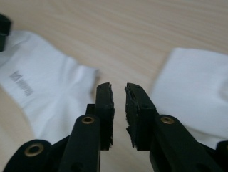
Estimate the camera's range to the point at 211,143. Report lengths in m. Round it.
0.13 m
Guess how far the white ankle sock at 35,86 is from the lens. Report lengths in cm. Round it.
18 cm
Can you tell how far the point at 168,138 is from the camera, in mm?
60 mm
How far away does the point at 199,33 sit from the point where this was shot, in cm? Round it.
20 cm
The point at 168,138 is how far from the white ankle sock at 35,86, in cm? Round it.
16 cm
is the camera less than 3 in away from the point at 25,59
no
